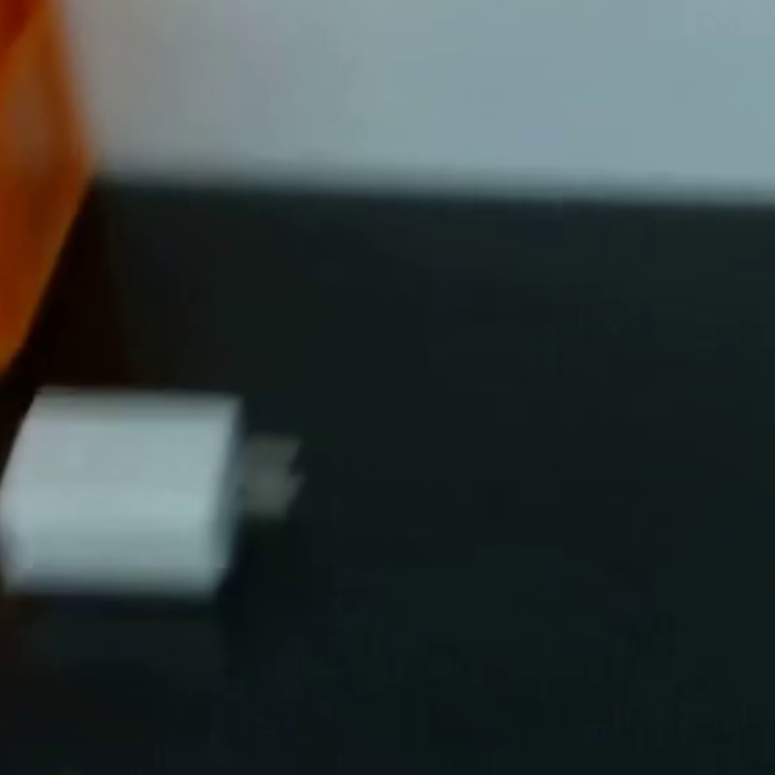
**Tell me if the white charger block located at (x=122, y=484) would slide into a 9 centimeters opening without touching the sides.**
yes

